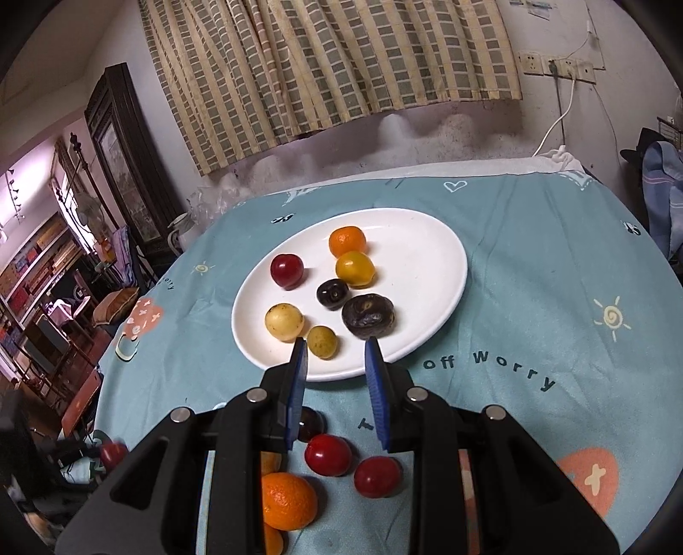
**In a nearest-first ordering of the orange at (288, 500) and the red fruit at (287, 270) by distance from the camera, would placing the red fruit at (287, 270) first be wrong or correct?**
wrong

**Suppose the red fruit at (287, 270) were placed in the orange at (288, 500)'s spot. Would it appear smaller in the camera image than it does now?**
no

